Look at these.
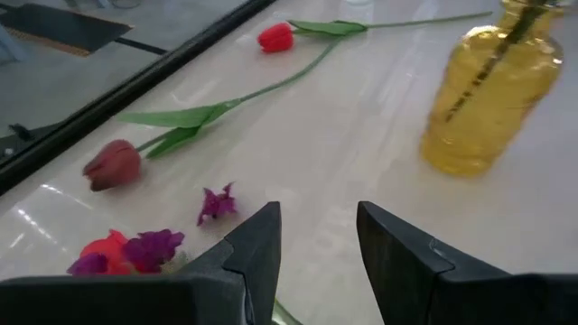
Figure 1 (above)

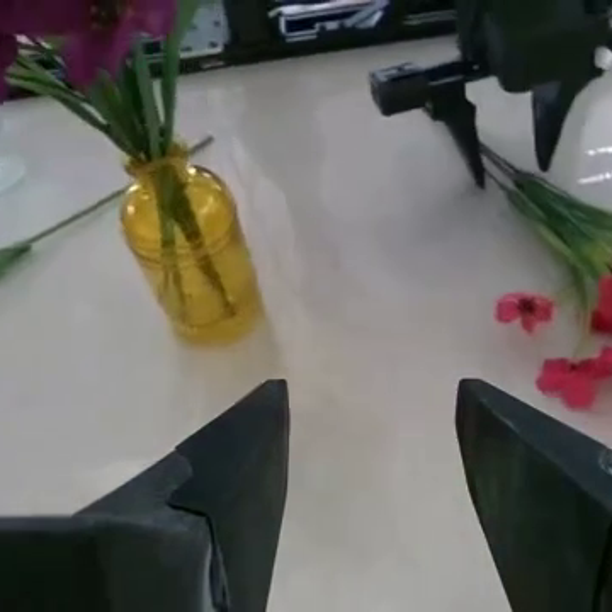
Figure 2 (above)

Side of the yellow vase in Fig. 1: right.
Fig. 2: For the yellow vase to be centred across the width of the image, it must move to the right.
